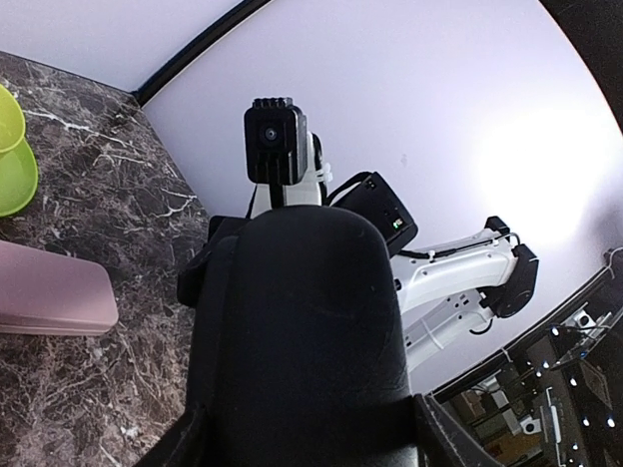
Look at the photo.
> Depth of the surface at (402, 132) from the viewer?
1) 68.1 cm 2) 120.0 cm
1) 68.1 cm
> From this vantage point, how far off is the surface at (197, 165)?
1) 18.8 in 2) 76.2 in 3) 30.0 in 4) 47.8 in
3) 30.0 in
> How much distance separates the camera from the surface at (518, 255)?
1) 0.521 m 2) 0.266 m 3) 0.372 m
3) 0.372 m
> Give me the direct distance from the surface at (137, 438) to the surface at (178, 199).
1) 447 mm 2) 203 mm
1) 447 mm
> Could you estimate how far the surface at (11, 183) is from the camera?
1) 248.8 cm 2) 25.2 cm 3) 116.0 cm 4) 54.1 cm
2) 25.2 cm
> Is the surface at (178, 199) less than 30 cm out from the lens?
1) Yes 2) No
2) No
